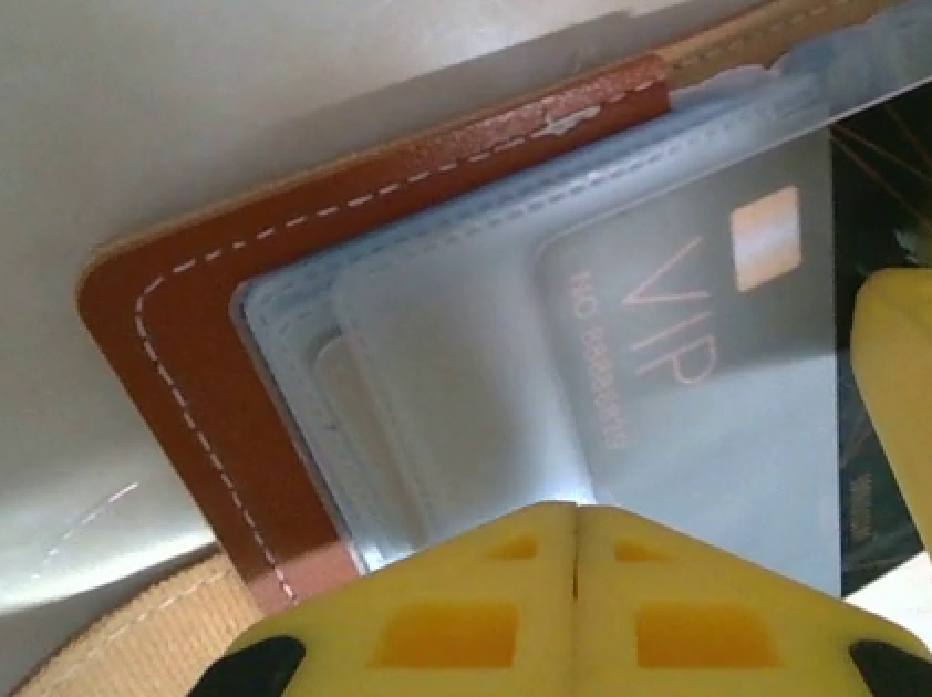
the dark VIP card at <762, 335> left or right of hand:
Right
the tan strap at <76, 678> from gripper fingertips:
56 millimetres
fingers to the dark VIP card at <762, 335> forward along the gripper's pointing direction:
17 millimetres
